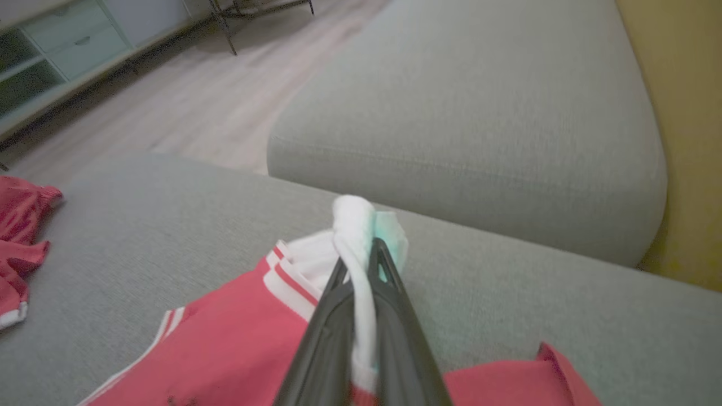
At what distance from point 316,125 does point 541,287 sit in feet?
1.170

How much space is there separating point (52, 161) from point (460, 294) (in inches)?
76.03

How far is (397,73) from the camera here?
17.05 inches

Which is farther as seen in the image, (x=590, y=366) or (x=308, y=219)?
(x=308, y=219)

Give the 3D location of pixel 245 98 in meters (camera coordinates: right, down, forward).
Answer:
(-0.553, -0.606, 1.311)

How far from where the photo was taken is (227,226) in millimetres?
271

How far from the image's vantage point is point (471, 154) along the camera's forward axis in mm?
332

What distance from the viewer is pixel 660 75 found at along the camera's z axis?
39.6 cm

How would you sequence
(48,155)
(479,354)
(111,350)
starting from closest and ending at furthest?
1. (479,354)
2. (111,350)
3. (48,155)

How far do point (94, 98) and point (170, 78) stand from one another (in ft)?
1.811

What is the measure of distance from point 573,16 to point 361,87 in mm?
418

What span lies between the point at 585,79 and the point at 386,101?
268mm

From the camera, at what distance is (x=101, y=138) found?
1.321 meters

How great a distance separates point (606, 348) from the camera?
161mm

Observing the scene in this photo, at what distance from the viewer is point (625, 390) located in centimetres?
14.5

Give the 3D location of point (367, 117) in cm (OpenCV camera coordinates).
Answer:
(0.8, -15.4, 39.5)

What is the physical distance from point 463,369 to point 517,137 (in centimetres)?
28.2

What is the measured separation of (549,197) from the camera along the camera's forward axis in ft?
1.007

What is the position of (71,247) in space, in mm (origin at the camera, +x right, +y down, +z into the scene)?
(-313, 24, 288)

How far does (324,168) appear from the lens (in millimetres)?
414

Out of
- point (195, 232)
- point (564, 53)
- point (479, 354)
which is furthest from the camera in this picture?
point (564, 53)

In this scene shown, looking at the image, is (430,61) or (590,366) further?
(430,61)

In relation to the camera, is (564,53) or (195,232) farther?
(564,53)
